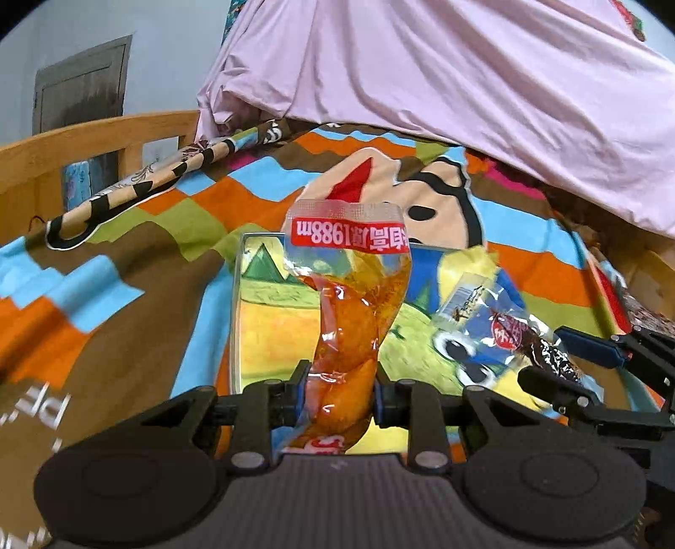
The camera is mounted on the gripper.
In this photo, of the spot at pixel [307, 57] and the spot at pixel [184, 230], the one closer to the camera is the spot at pixel [184, 230].
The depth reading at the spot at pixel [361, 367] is 11.6cm.
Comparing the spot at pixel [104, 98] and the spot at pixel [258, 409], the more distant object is the spot at pixel [104, 98].
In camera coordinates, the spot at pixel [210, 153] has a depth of 44.1cm.
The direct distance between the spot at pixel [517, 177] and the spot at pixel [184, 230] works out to 60.7cm.
